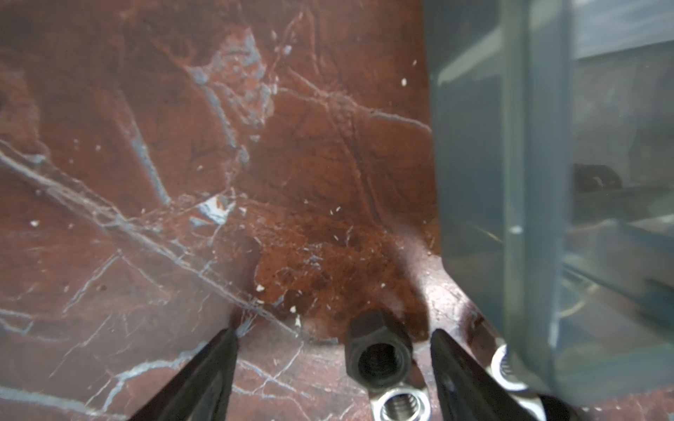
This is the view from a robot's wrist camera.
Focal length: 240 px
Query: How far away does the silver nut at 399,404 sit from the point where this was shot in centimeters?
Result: 9.6
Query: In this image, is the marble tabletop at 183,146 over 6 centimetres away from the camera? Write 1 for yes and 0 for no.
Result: 1
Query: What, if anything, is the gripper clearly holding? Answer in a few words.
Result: nothing, its fingers are open
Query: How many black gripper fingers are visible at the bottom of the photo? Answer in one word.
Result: two
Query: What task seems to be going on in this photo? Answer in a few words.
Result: picking up or sorting small hardware
